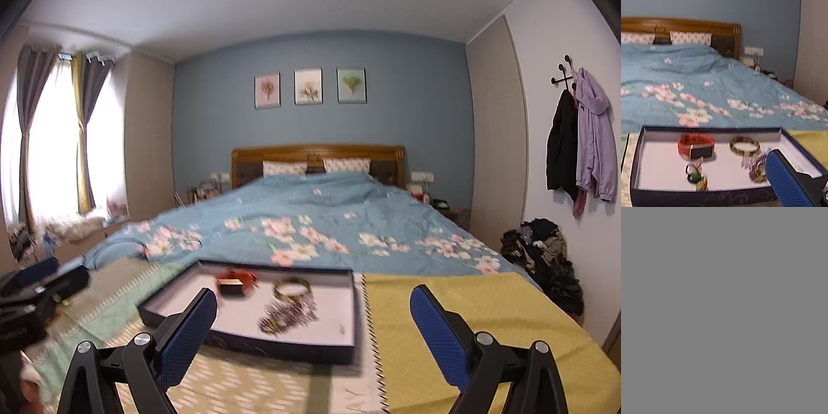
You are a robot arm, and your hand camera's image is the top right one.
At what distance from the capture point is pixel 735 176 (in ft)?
1.09

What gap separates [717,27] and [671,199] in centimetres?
228.6

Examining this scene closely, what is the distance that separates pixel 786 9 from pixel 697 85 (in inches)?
78.46

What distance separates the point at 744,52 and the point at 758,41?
9.12 inches

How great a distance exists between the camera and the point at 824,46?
7.238 feet

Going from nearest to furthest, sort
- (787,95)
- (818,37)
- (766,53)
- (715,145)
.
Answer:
(715,145), (787,95), (818,37), (766,53)

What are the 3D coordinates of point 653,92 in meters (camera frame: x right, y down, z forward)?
(-0.274, -0.043, 0.807)

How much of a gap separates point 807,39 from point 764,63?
2.159 feet

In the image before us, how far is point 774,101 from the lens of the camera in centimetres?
113.4

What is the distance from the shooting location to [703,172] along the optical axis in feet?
1.08

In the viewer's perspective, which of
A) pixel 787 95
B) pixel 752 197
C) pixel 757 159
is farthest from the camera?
pixel 787 95

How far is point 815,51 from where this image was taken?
2380 mm

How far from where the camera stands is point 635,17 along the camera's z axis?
2102mm

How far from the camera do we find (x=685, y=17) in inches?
89.08

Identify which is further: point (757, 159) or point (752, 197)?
point (757, 159)

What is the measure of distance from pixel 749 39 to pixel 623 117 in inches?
86.88

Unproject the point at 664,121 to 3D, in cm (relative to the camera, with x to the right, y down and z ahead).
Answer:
(-17.5, 5.4, 61.0)

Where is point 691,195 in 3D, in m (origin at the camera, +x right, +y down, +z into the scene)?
(-0.036, 0.112, 0.242)

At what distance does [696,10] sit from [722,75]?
1.16 m

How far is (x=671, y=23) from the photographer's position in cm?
217.8

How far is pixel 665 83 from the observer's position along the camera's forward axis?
0.99 m

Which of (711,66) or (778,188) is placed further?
(711,66)
